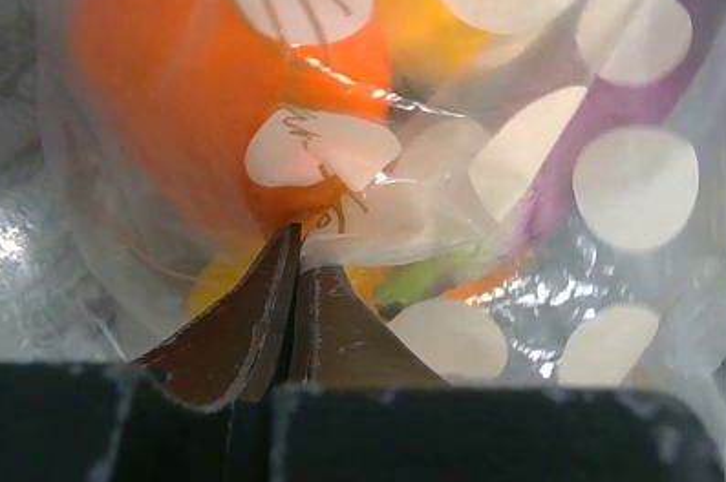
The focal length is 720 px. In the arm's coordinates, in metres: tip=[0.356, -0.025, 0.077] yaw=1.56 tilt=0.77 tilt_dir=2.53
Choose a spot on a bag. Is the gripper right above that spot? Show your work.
Bag: pixel (448, 15)
Where the gripper would land: (204, 170)
Gap right in the picture ~ 0.030 m
Gap up in the picture ~ 0.048 m
Picture right, in the arm's axes = (cos(yaw), sin(yaw)) = (cos(1.56), sin(1.56)) = (0.011, 1.000)
Picture up, in the arm's axes = (-sin(yaw), cos(yaw)) = (-1.000, 0.011)
Move = gap right * picture right + gap up * picture up = 0.030 * (0.011, 1.000) + 0.048 * (-1.000, 0.011) = (-0.048, 0.031) m
Goal = tip + move = (0.356, -0.025) + (-0.048, 0.031) = (0.308, 0.006) m
Length of the move = sqrt((-0.048)**2 + 0.031**2) = 0.057 m
Lined up (within 0.02 m)? 0.057 >= 0.02, so no
